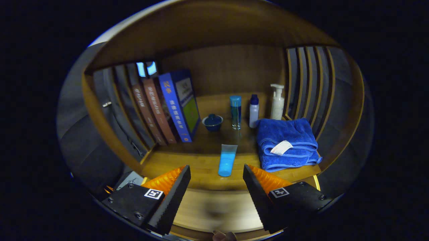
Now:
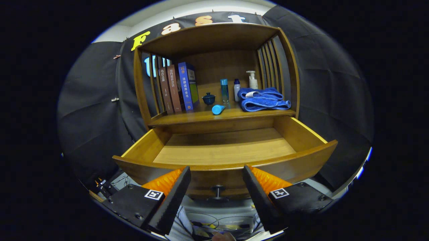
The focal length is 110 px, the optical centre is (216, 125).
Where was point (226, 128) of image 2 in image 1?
hidden
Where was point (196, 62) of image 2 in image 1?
[193, 63]
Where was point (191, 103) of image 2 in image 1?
[188, 135]
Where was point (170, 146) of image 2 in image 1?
hidden
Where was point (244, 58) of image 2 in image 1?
[265, 58]
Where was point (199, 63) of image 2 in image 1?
[196, 65]
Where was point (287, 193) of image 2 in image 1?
on the gripper
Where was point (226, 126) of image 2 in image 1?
hidden
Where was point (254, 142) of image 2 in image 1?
hidden
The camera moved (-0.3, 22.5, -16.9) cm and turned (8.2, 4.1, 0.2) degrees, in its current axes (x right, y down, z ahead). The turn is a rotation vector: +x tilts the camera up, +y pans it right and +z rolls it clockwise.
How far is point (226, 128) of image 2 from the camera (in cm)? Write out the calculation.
Match in image 1: hidden, so can't triangulate
Depth by eye ≈ 50.2 cm
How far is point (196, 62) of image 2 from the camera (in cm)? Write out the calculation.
Match in image 1: (193, 63)
Lens distortion: too large to triangulate
Depth by eye ≈ 59.2 cm
